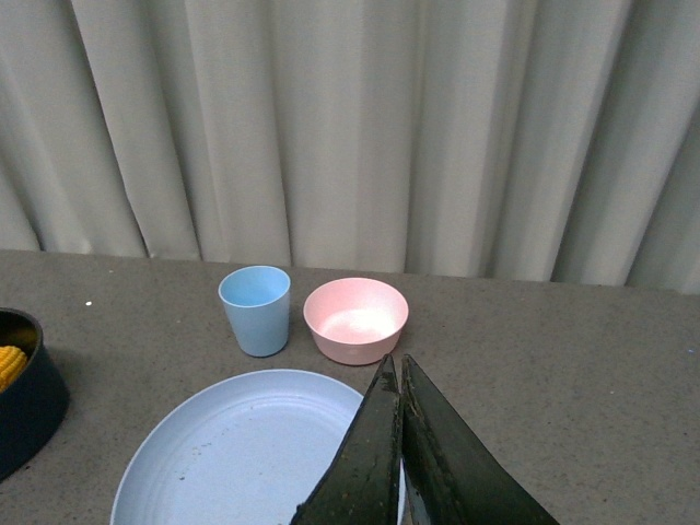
Of the point at x=555, y=348 and the blue plate at x=219, y=459, which lies nearer to the camera? The blue plate at x=219, y=459.
Give me the range from the camera to the point at x=540, y=172. A rough figure will do. Write numbers in words. Fifty-six centimetres.
the point at x=340, y=254 vs the point at x=536, y=85, which is further away The point at x=340, y=254.
Taking depth into account, what's the distance between the blue plate at x=219, y=459 and the point at x=487, y=162? A rough figure will do. Write numbers in words. Forty-five centimetres.
What's the range from the camera to the point at x=633, y=50? A rough figure will do. Write numbers in words. Forty-nine centimetres.
Determine whether the point at x=487, y=162 is positioned farther from the camera than the point at x=338, y=242. (Y/N) N.
Calculate the distance from the point at x=340, y=254 to the point at x=338, y=242. A rough figure will do. Write numbers in words. Two centimetres.
